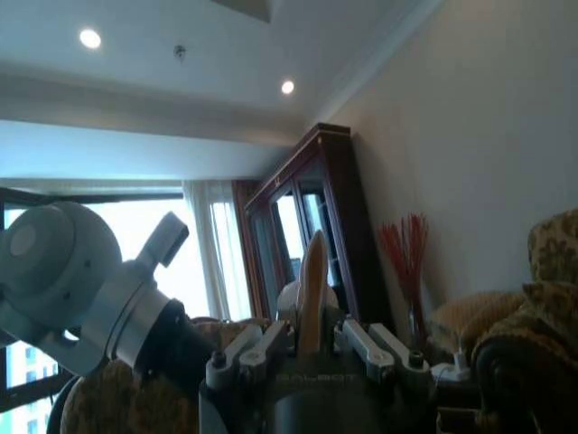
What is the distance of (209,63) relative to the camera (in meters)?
2.36

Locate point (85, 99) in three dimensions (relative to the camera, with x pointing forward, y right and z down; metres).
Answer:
(2.218, -1.567, -0.704)

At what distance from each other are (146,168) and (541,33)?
3.21 meters

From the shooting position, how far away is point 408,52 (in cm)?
238.2

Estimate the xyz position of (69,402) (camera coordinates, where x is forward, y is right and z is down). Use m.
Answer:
(1.087, -0.826, 0.505)

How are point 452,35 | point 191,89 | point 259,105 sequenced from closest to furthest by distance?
point 452,35 < point 191,89 < point 259,105

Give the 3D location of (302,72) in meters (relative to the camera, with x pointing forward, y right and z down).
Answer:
(2.766, 0.102, -1.058)

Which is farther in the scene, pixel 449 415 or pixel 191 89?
pixel 191 89

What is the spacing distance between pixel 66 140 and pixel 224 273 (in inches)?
81.36

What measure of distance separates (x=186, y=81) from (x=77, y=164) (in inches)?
43.65

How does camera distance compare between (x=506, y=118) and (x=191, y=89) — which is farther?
(x=191, y=89)

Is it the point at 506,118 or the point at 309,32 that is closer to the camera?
the point at 506,118

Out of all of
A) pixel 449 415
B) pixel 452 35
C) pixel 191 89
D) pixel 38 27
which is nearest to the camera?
pixel 449 415

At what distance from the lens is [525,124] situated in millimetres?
1787

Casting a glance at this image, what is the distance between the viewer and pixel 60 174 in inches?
102.95

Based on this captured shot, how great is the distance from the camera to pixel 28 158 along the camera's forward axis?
2309 mm

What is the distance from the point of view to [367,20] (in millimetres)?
2412

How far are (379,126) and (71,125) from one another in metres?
2.46

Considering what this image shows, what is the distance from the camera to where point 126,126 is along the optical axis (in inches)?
93.05

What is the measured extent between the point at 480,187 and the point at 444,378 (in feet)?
3.62

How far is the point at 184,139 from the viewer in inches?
105.76

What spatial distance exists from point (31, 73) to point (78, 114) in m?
0.30

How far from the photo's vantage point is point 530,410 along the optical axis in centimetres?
107.7
